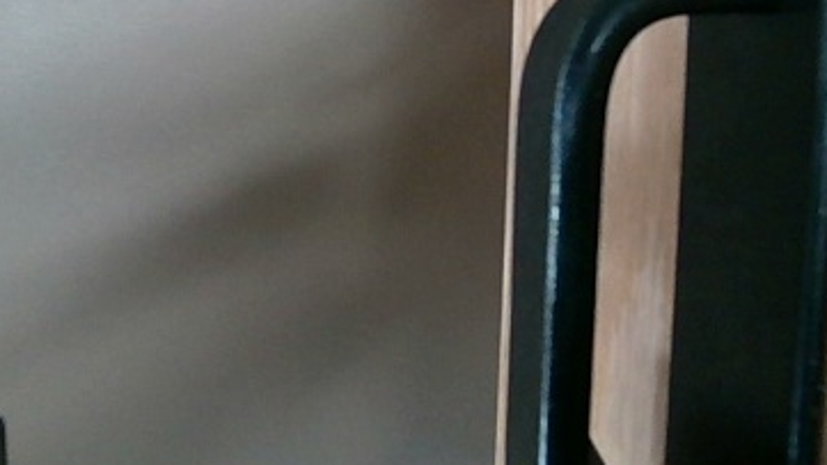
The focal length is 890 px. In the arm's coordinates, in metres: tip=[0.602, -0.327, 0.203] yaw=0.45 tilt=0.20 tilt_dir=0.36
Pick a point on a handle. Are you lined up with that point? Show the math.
Handle: at (573, 303)
Where the gripper would land: (195, 150)
Gap right in the image ~ 0.032 m
Gap up in the image ~ 0.038 m (measured parallel to the ground, though from here the point appears below the landing spot)
Image right, in the arm's axes = (cos(yaw), sin(yaw)) = (cos(0.45), sin(0.45)) = (0.900, 0.435)
Image up, in the arm's axes = (-sin(yaw), cos(yaw)) = (-0.435, 0.900)
Move = gap right * image right + gap up * image up = 0.032 * (0.900, 0.435) + 0.038 * (-0.435, 0.900) = (0.012, 0.048) m
Target = tip + move = (0.602, -0.327) + (0.012, 0.048) = (0.614, -0.279) m
Distance to move = sqrt(0.012**2 + 0.048**2) = 0.049 m
Lined up (within 0.02 m)? 0.049 >= 0.02, so no
